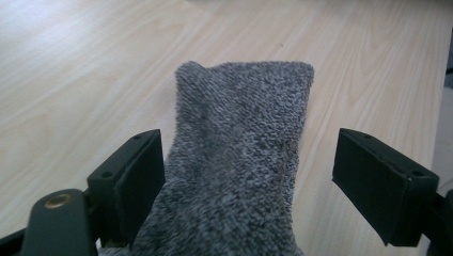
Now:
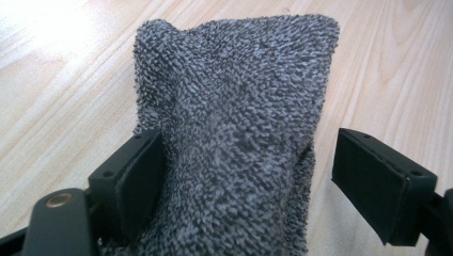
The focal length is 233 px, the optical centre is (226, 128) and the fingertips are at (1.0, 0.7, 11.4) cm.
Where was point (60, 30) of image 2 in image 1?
[111, 55]
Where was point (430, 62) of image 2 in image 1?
[387, 89]
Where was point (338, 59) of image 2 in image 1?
[318, 84]
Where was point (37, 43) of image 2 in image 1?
[96, 64]
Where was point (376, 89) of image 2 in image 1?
[345, 107]
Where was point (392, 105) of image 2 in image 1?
[357, 120]
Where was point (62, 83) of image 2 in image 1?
[114, 95]
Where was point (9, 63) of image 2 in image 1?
[75, 79]
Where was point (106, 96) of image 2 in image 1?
[146, 105]
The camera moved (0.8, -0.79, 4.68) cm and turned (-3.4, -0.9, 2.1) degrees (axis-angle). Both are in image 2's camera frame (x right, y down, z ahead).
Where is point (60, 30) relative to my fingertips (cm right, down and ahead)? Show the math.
Match in image 1: (111, 55)
Lens distortion: small
With the camera's turn undone = (111, 55) rotated by (3.4, 0.9, -2.1) degrees = (110, 44)
Shift in x = 110 - 60 = 50 px
Pixels from centre = 110 - 226 = -116 px
Depth = (focal length · move right - pixels from centre · move ahead) / shift = (233 · 0.8 - (-116) · 4.68) / 50 = (186.4 - (-542.88)) / 50 = 729.28 / 50 = 14.6 cm
Right of the camera ≈ -10.6 cm
Down from the camera ≈ -6.2 cm
From the fingertips = (right, down, depth) - fingertips = (-10.6, -6.2, 14.6) - (1.0, 0.7, 11.4) = (-11.6, -6.9, 3.2) cm
Would the fingertips close on that exact spot? no
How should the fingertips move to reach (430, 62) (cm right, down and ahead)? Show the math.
Match in image 1: (387, 89)
Lens distortion: small
With the camera's turn undone = (387, 89) rotated by (3.4, 0.9, -2.1) degrees = (393, 68)
Shift in x = 393 - 430 = -37 px
Pixels from centre = 393 - 226 = 167 px
Depth = (focal length · move right - pixels from centre · move ahead) / shift = (233 · 0.8 - 167 · 4.68) / (-37) = (186.4 - 781.56) / (-37) = -595.16 / (-37) = 16.1 cm
Right of the camera = (x - centre x) · depth / focal length = (430 - 226) · 16.1 / 233 = 14.1 cm
Down from the camera = (y - centre y) · depth / focal length = (62 - 128) · 16.1 / 233 = -4.6 cm
From the fingertips = (right, down, depth) - fingertips = (14.1, -4.6, 16.1) - (1.0, 0.7, 11.4) = (13.1, -5.3, 4.7) cm
Would the fingertips close on that exact spot? no
